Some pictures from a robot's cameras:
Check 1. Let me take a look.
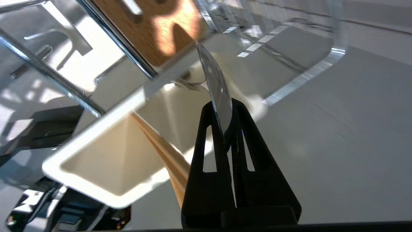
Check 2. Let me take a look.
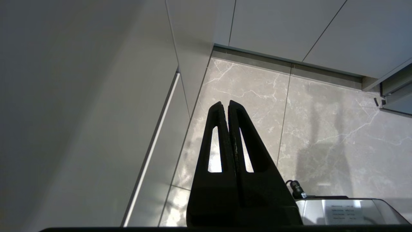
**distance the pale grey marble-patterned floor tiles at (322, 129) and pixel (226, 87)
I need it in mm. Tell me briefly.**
Around 443mm.

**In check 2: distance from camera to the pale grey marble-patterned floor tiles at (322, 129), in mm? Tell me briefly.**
About 877mm.

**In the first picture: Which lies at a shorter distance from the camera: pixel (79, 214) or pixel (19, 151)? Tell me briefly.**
Going with pixel (19, 151).

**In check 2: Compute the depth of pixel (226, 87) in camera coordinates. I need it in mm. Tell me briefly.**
Depth: 929mm.

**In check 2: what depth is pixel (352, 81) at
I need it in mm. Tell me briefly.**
Close to 941mm.

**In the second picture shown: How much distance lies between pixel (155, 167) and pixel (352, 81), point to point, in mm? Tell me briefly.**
967mm or so.

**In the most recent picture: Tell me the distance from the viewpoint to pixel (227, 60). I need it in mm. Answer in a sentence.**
Its depth is about 968mm.

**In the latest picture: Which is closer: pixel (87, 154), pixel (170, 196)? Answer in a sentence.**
Pixel (87, 154) is closer.

